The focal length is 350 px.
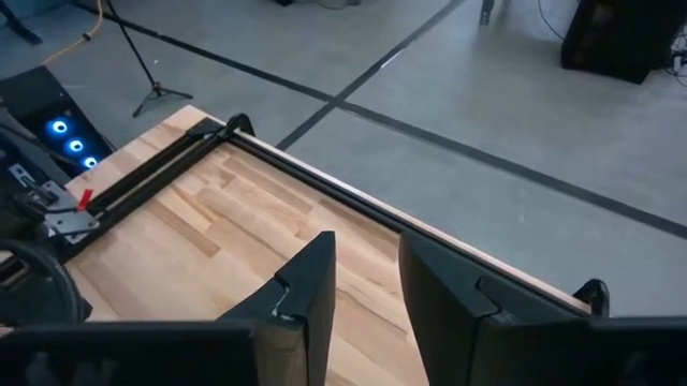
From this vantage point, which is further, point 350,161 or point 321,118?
point 321,118

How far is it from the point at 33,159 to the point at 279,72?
5.165 feet

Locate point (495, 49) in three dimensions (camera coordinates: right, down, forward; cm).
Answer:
(113.3, -103.7, 256.0)

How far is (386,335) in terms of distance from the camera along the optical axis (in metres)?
0.467

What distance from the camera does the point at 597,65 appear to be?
2.263 metres

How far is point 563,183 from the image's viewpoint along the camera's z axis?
5.649 feet

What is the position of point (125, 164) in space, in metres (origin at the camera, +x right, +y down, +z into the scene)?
(-0.452, -0.054, 0.723)

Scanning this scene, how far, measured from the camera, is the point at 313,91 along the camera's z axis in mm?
2408

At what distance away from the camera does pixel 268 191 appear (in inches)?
25.73

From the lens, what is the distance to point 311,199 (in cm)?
63.1

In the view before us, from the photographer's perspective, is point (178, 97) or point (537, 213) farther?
point (178, 97)

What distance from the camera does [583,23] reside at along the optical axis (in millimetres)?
2177

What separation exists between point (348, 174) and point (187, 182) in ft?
4.058

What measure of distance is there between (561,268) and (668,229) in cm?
53.8

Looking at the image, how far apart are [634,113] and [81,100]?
371.0 centimetres

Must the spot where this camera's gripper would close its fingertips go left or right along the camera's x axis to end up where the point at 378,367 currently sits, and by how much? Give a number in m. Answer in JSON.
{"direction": "right", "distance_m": 0.036}

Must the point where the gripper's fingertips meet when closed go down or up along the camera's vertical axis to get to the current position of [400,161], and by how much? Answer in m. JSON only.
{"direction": "up", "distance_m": 0.176}

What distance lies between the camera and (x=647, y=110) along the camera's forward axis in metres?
2.010

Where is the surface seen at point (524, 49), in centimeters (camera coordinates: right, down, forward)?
(133.7, -102.9, 253.8)

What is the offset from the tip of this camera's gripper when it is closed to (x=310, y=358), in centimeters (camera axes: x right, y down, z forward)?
(-1.6, 1.2, -4.6)

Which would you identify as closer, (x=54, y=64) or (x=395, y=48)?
(x=395, y=48)

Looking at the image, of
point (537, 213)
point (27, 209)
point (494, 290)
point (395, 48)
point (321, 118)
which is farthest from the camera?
point (395, 48)

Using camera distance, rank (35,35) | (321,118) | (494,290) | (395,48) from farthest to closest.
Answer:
(35,35), (395,48), (321,118), (494,290)

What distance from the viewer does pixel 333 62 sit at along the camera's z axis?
2.622 m

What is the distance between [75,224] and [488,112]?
6.916ft

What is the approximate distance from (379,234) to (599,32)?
2.451 metres

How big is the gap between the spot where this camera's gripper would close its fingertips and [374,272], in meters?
0.434
